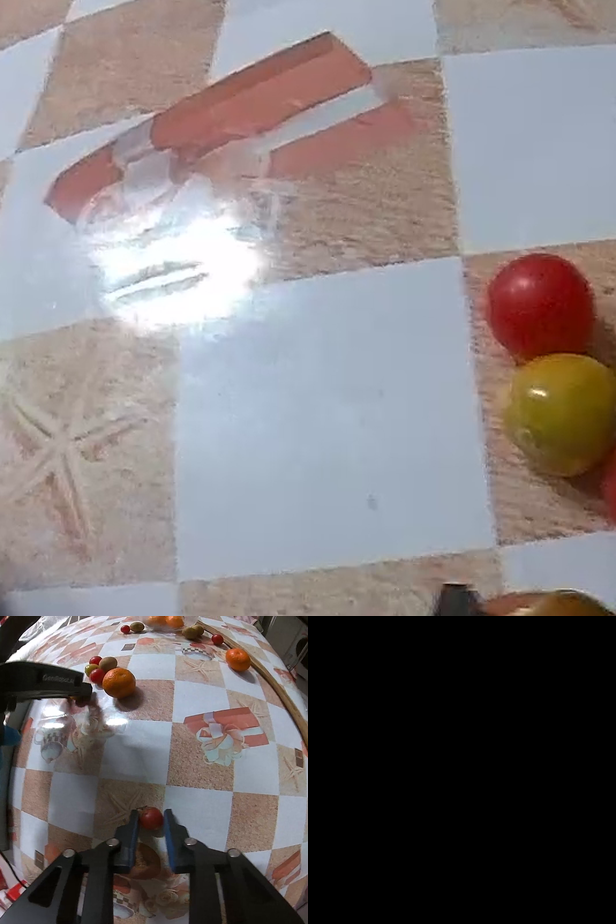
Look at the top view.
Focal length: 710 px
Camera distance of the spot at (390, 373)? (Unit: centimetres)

14.6 centimetres.

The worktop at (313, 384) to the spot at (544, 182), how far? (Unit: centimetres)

7.0 centimetres.

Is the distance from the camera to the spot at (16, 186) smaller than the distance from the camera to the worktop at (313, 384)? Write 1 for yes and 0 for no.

0

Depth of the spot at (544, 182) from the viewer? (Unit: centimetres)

15.8 centimetres.

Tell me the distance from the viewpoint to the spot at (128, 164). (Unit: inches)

7.7 inches.

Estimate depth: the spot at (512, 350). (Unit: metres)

0.133 metres.

